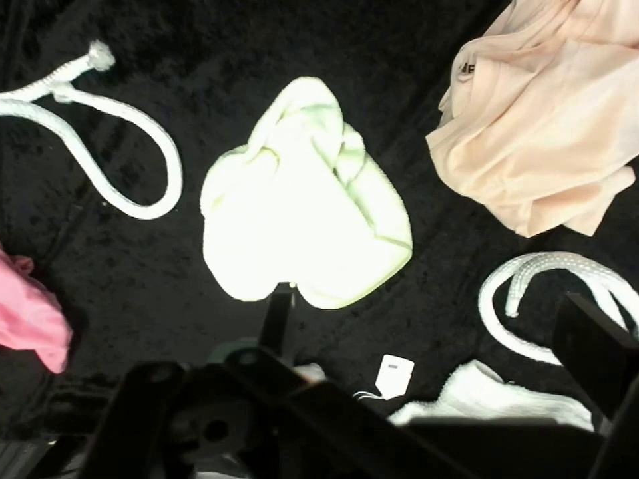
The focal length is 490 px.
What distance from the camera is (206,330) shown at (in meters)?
0.539

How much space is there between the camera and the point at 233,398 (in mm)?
110

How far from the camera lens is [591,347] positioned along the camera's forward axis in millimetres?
136

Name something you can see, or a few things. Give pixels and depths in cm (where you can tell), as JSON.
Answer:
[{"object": "coiled rope", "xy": [552, 261]}, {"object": "looped rope", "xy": [80, 151]}, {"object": "peach cloth", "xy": [564, 126], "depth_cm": 35.0}, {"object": "yellow cloth", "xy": [305, 206], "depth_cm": 42.1}]

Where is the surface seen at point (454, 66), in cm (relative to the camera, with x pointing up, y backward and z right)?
(13.5, -37.8, 10.5)

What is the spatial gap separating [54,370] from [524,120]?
0.541m

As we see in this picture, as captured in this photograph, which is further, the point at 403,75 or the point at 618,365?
the point at 403,75

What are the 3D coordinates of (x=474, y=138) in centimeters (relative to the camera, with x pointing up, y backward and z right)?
(7.6, -36.3, 11.6)

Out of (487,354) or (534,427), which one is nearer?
(534,427)

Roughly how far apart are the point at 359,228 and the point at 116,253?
26.5cm

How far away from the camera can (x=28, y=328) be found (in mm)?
519

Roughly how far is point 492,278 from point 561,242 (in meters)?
0.070

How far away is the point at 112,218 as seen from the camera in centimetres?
50.8

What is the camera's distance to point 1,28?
45.5cm

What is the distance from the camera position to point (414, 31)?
0.410 metres

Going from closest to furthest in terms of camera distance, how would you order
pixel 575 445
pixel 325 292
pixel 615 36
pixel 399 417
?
pixel 575 445 < pixel 615 36 < pixel 325 292 < pixel 399 417

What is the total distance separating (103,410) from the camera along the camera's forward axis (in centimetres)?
58.0

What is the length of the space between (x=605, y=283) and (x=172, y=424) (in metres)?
0.420
